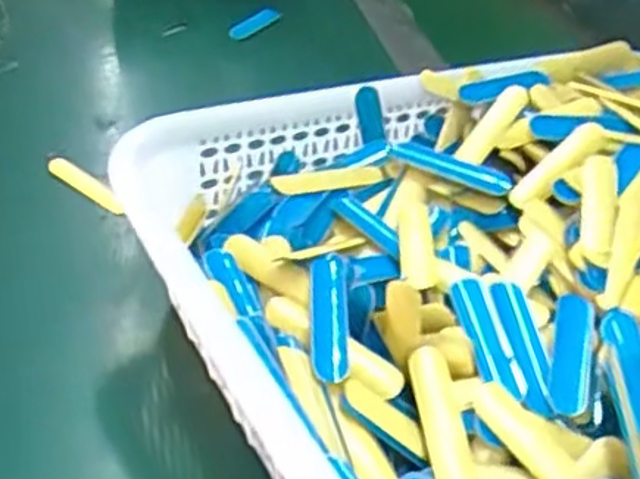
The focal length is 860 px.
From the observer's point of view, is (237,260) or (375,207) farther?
(375,207)

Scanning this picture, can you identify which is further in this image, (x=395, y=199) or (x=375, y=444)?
(x=395, y=199)

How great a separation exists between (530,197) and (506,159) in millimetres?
27

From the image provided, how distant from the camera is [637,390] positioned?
339 millimetres

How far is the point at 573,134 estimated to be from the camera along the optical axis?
444mm

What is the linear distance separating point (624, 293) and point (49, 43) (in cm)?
46.4

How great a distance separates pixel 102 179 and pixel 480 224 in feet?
0.71

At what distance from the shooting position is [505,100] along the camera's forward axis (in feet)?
1.51

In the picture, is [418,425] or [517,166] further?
[517,166]

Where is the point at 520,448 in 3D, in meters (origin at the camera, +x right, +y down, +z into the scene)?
(0.074, 0.078, 0.335)

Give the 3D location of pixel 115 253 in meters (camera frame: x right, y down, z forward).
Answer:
(-0.108, 0.007, 0.448)

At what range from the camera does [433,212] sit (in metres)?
0.42

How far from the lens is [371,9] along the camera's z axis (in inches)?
28.94

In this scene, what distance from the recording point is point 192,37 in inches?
26.28

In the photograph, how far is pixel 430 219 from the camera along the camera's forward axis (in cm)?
42.2

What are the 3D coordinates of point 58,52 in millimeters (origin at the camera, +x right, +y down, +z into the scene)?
(-194, -139, 621)

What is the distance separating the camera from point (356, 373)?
1.127 feet

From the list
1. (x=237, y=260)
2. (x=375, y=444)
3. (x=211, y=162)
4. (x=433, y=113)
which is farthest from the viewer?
(x=433, y=113)

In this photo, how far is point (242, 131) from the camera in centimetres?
41.9

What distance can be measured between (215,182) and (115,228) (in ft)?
0.24

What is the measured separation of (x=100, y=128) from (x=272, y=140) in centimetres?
15.6

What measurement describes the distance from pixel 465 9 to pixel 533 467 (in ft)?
3.85

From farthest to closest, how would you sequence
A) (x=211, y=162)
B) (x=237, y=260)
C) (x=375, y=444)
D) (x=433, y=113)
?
(x=433, y=113) > (x=211, y=162) > (x=237, y=260) > (x=375, y=444)
